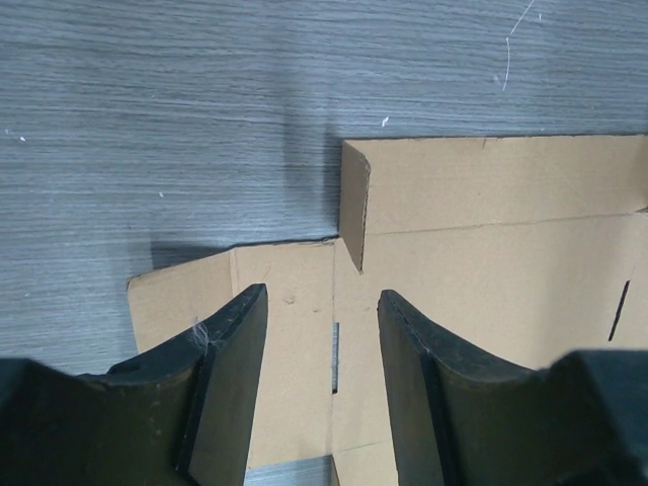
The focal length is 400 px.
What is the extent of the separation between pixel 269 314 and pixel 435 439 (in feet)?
0.632

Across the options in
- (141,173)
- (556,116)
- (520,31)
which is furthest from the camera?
(556,116)

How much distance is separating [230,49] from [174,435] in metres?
0.187

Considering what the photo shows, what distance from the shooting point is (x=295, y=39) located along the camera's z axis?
0.202 m

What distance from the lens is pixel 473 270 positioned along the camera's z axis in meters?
0.284

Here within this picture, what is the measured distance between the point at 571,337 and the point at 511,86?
8.80 inches

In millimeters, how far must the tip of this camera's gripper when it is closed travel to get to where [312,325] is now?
122

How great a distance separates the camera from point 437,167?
0.248 m

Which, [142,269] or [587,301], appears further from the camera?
[587,301]

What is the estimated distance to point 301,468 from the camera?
31.0 cm

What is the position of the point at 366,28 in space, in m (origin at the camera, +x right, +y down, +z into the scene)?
(0.022, -0.115, 0.209)

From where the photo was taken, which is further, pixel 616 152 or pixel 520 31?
pixel 616 152

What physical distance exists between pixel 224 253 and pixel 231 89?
9.1 cm

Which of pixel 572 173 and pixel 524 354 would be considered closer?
pixel 572 173

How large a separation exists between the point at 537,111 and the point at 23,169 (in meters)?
0.294

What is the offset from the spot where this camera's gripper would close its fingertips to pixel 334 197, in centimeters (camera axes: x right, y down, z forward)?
(0.8, -4.5, 8.9)

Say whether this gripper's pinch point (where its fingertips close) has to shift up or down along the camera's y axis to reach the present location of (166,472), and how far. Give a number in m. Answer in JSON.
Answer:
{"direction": "down", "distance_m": 0.021}

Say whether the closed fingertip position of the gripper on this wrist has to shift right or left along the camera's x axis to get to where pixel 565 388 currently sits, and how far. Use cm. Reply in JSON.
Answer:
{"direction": "right", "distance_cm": 2.6}

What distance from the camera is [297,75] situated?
0.208 m

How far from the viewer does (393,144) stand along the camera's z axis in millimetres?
235

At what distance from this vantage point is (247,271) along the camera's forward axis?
24.0 cm

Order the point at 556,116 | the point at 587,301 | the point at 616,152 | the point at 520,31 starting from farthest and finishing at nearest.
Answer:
1. the point at 587,301
2. the point at 616,152
3. the point at 556,116
4. the point at 520,31

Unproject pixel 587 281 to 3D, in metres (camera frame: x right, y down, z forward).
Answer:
(0.214, 0.030, 0.319)

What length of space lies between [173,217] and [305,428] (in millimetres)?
185

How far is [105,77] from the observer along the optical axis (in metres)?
0.187

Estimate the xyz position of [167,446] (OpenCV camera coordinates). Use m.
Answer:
(-0.025, 0.032, 0.062)

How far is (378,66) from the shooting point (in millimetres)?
217
